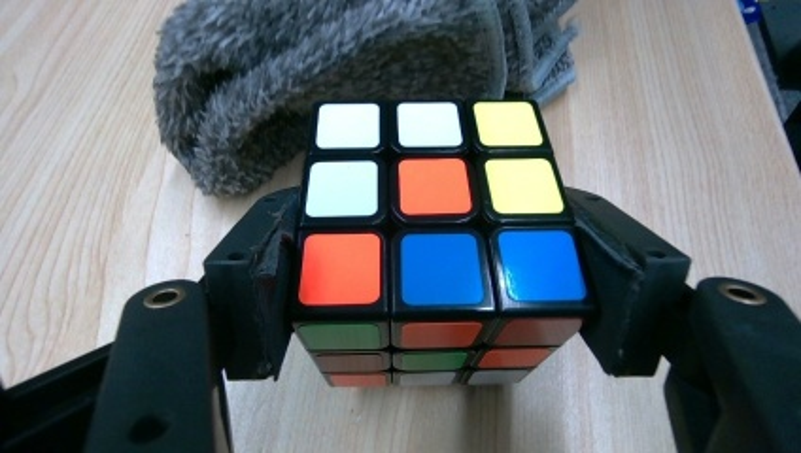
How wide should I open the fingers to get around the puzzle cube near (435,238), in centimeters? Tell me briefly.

Just about 5.5 centimetres.

